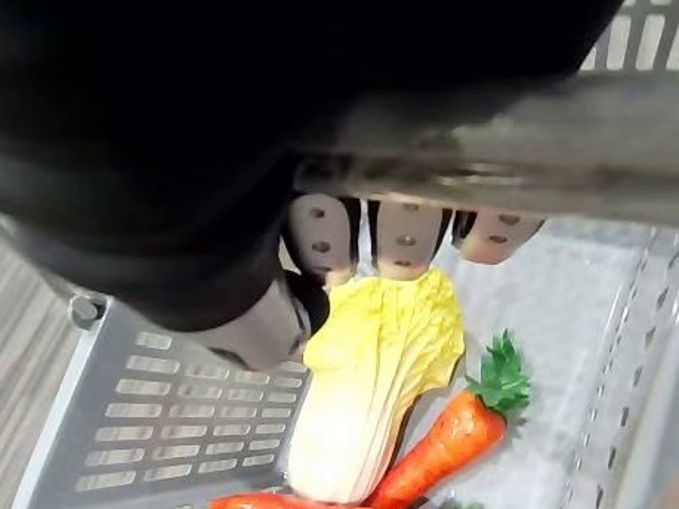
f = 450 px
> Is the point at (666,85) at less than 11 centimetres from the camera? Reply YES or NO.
YES
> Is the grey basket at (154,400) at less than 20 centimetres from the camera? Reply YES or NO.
NO
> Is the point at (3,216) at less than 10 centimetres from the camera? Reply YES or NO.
YES
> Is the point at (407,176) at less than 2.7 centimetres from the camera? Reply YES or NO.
NO
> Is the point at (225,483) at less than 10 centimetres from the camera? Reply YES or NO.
NO
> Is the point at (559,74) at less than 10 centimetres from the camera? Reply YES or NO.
YES
